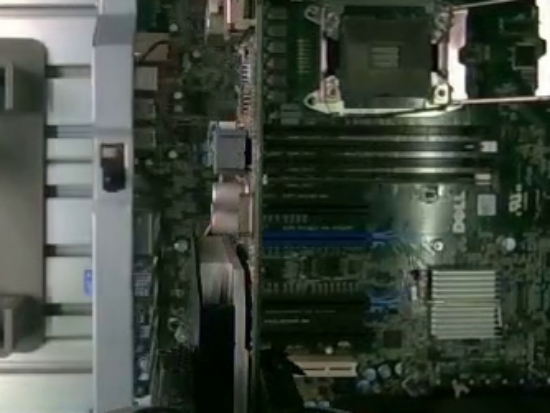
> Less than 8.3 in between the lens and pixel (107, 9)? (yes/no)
no
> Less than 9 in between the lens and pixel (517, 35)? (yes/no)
no
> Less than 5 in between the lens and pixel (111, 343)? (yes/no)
no
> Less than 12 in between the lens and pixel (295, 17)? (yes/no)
no
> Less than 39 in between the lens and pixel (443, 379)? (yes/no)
yes
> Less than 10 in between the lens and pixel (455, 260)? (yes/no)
no
